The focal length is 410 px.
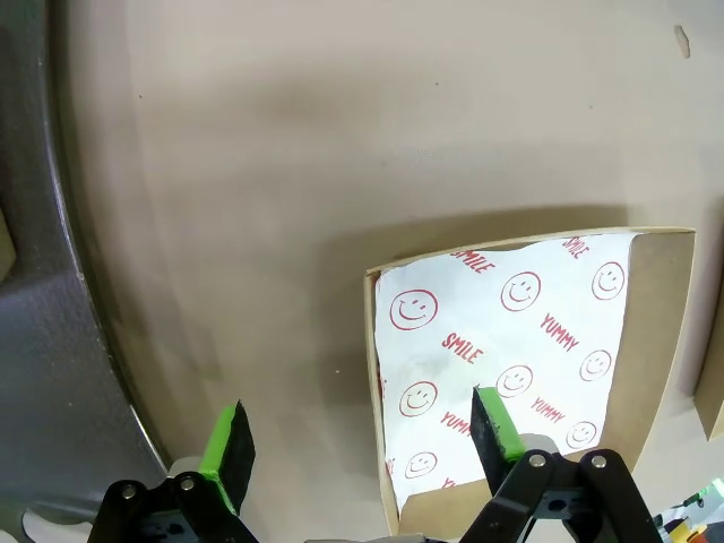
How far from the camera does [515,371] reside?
0.550ft

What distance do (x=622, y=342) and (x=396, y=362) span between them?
0.368 feet

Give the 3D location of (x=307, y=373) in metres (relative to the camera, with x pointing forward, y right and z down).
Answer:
(0.161, -0.022, 0.039)

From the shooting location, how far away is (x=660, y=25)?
0.118 metres

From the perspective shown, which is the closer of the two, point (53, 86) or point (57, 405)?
point (53, 86)

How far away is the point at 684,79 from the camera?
12.6 centimetres

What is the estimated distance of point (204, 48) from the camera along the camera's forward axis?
117mm

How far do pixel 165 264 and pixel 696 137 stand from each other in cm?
23.6

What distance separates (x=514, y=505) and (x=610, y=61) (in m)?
0.157

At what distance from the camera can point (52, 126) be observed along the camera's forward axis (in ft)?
0.381

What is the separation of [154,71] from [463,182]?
116mm

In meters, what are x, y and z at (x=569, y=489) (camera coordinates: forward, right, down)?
(0.084, 0.052, 0.053)

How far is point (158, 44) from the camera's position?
0.114m

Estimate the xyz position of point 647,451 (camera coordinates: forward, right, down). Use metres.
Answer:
(0.201, 0.185, 0.113)

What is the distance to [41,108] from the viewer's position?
0.114m

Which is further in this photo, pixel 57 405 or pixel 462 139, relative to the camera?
pixel 57 405

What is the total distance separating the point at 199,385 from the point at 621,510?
15.7 centimetres

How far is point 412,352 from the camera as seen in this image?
0.520 ft

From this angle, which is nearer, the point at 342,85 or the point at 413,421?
the point at 342,85

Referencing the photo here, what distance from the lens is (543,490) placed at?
7.9 cm

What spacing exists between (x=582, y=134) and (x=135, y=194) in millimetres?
169
